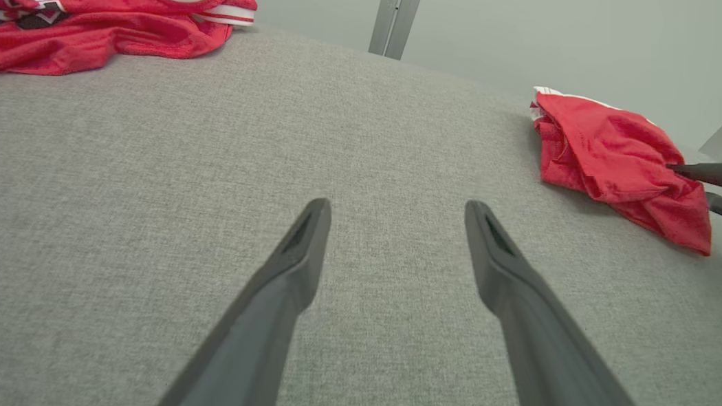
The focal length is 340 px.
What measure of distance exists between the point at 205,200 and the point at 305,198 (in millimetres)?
53

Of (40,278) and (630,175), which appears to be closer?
(40,278)

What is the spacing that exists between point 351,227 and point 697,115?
3.763 feet

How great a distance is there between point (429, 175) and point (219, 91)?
0.170 meters

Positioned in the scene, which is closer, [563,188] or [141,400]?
[141,400]

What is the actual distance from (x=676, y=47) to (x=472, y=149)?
0.824 m

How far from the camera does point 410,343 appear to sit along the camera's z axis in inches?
6.35

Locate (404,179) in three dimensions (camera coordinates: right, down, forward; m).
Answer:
(0.031, -0.017, 0.234)

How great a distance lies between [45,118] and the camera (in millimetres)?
202

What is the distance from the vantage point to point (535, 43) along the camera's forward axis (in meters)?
0.695

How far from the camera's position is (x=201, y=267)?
0.162 metres

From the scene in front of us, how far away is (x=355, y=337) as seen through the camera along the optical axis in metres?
0.158

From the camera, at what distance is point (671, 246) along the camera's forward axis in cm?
26.0

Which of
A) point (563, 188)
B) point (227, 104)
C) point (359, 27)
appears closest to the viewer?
point (227, 104)

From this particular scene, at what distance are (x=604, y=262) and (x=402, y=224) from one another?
0.153 m

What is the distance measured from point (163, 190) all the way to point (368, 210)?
0.367ft

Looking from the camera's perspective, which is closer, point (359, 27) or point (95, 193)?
point (95, 193)

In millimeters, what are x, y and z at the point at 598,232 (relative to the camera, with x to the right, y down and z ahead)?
(186, 24, 246)

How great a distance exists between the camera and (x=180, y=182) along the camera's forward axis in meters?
0.191

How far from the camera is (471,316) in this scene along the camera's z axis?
177 millimetres

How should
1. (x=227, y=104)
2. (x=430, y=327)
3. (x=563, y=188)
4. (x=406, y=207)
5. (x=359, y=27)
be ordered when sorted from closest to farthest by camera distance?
(x=430, y=327) < (x=406, y=207) < (x=227, y=104) < (x=563, y=188) < (x=359, y=27)

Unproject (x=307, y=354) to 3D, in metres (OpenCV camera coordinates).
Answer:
(-0.023, 0.066, 0.149)

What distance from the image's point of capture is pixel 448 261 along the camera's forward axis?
196 millimetres
